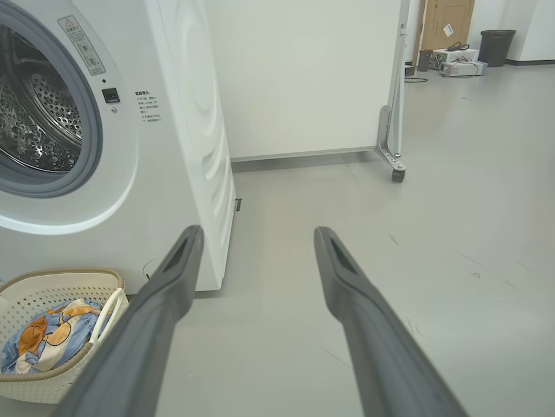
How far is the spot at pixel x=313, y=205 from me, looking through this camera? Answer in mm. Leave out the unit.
859
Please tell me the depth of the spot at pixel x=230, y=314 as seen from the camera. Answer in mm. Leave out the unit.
555
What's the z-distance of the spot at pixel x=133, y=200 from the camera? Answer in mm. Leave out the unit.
438
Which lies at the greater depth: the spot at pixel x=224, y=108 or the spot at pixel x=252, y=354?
spot at pixel x=224, y=108
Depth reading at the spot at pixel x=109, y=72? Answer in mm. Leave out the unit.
351
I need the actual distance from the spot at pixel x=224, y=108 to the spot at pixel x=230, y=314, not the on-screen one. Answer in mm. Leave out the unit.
630
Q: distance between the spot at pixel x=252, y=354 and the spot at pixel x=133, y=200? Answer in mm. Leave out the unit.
329
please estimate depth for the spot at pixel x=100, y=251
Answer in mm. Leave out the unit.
493
